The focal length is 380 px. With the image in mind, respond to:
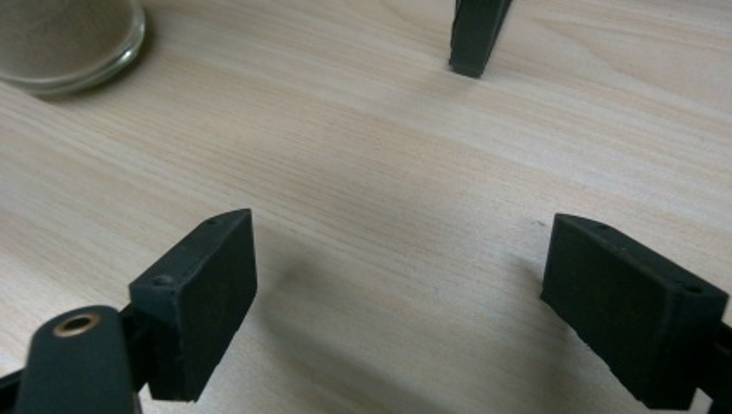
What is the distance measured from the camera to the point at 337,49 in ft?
0.636

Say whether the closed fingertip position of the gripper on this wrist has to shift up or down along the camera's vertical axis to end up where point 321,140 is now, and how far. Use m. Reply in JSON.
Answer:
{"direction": "up", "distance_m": 0.036}

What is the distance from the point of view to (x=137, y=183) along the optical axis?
0.535 ft

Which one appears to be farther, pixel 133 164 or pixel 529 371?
pixel 133 164

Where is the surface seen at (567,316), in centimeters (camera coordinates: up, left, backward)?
(-2.7, -5.0, -9.3)

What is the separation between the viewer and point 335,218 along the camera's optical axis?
153 mm

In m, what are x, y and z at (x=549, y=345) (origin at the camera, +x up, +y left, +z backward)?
(-0.048, -0.063, -0.128)

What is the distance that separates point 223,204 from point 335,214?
0.047 m

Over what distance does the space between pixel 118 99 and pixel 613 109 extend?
239 millimetres

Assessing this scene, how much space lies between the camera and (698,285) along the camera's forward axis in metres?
0.065

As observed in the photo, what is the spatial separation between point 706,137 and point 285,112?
0.188m

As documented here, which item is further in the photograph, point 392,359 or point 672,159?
point 672,159

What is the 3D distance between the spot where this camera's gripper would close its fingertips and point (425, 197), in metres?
0.047

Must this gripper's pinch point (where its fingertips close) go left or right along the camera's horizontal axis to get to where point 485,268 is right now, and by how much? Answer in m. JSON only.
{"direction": "right", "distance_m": 0.036}

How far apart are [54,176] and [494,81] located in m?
0.208

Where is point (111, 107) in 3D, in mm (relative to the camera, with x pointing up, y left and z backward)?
(49, 126, -184)

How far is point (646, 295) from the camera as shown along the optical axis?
6.9cm

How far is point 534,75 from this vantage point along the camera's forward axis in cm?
18.3

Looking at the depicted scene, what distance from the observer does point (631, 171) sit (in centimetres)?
15.7

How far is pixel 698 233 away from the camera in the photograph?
143 millimetres

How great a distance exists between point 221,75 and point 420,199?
0.120 metres

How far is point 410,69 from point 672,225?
0.425 feet

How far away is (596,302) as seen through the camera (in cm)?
8.3

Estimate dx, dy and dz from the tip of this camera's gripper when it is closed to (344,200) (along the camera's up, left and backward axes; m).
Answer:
(0.009, 0.018, -0.043)

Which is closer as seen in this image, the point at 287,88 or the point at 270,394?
the point at 270,394
